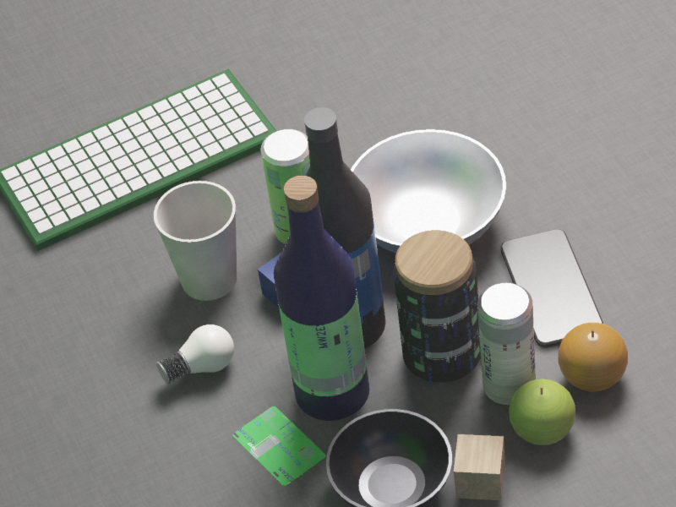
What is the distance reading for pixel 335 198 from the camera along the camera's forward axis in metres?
1.975

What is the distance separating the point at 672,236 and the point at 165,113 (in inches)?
23.39

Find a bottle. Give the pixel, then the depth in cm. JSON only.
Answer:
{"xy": [319, 312], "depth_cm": 194.5}

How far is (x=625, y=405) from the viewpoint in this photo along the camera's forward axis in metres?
2.050

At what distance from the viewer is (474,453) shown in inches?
77.74

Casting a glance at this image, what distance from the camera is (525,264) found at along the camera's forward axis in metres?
2.172

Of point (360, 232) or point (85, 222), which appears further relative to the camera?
point (85, 222)

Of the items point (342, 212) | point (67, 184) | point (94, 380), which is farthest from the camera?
point (67, 184)

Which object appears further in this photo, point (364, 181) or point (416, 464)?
point (364, 181)

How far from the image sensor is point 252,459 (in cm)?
204.9

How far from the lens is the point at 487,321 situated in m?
1.970

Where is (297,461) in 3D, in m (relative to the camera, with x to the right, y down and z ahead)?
(-0.040, 0.205, 2.041)

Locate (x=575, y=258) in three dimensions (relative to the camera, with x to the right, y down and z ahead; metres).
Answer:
(0.250, 0.005, 2.173)

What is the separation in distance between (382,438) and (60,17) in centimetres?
77.5

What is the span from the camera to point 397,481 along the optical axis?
2.010 meters

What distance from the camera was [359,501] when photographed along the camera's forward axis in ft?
6.534

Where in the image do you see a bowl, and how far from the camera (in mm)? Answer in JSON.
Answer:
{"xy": [389, 460], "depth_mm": 2027}

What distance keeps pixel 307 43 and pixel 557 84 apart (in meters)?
0.303

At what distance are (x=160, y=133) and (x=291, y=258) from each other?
1.539 ft
